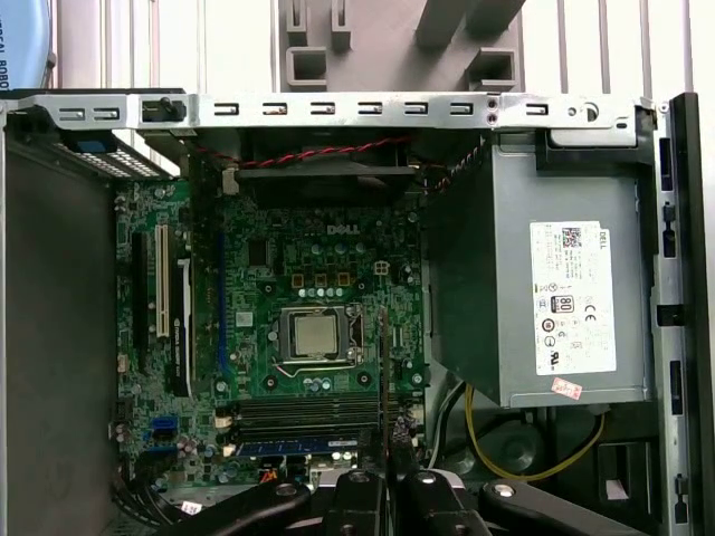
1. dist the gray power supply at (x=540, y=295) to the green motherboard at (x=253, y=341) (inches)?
8.8 inches
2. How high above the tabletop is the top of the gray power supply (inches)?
6.0 inches
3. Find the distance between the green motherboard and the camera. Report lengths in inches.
13.9 inches
